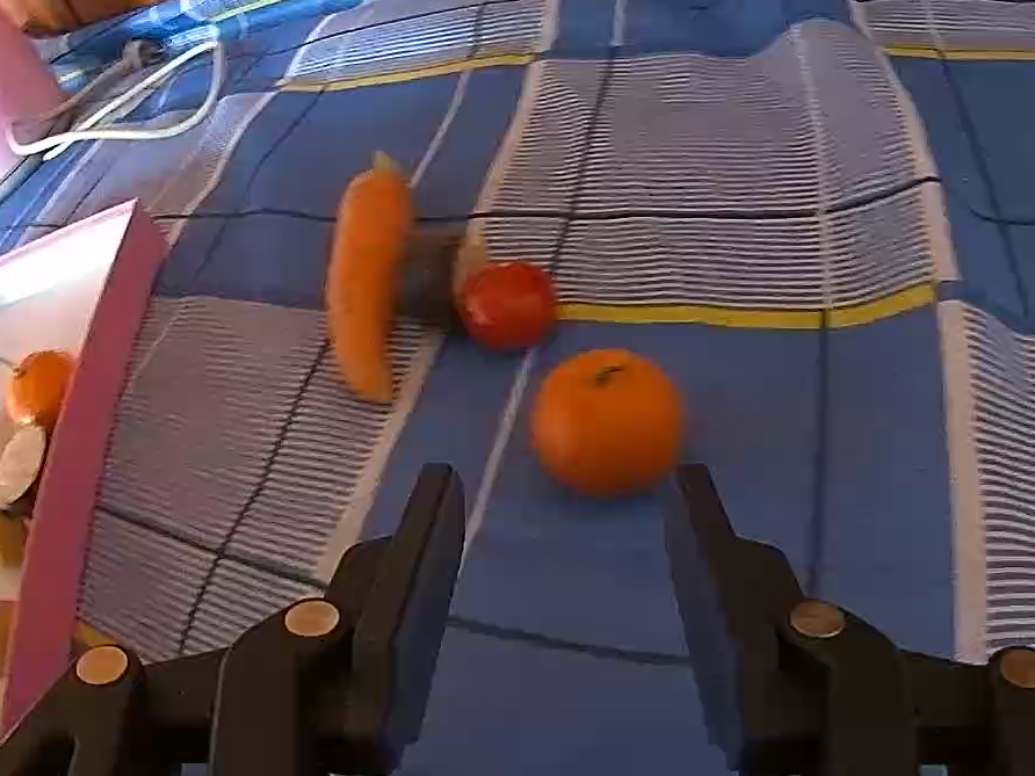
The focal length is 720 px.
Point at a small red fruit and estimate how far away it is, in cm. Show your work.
Location: (509, 306)
Edge pixels: (464, 323), (553, 288)
Size in the image = sqrt((553 - 464)**2 + (323 - 288)**2) = 96 px
Actual size ~ 3.0 cm
Distance = focal length * actual size / size in the image = 720 * 3.0 / 96 = 22.5 cm
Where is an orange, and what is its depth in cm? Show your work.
Location: (607, 412)
Edge pixels: (530, 422), (684, 422)
Size in the image = 684 - 530 = 154 px
Actual size ~ 4.0 cm
Distance = focal length * actual size / size in the image = 720 * 4.0 / 154 = 18.7 cm
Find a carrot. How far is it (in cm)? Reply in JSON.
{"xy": [375, 208], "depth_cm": 26.8}
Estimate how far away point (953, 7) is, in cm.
30.3
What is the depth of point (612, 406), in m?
0.176
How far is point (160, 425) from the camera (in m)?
0.245
